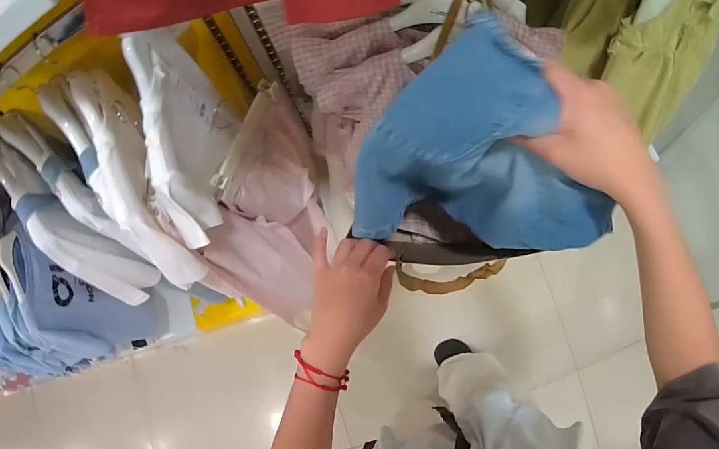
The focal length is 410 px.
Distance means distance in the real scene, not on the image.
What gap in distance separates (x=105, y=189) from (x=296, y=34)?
1.030 ft

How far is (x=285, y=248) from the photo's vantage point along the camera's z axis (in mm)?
823

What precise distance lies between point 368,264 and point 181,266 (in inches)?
9.53

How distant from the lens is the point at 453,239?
2.345 ft

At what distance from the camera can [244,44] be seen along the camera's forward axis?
2.444ft

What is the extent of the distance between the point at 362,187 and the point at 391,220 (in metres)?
0.072

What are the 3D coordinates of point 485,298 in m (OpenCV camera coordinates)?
(0.438, 0.257, 1.363)

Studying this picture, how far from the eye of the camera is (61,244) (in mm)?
461

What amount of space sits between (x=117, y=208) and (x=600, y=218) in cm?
48.2

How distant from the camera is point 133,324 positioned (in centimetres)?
104.8

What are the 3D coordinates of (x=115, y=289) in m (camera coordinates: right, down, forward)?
(-0.416, 0.101, 0.598)

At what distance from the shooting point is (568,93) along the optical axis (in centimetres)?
24.7

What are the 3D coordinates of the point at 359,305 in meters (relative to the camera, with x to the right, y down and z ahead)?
(0.000, 0.077, 0.381)

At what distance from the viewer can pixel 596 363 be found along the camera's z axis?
1.184 m

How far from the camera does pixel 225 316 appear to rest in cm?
128.0

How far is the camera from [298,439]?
0.339 m
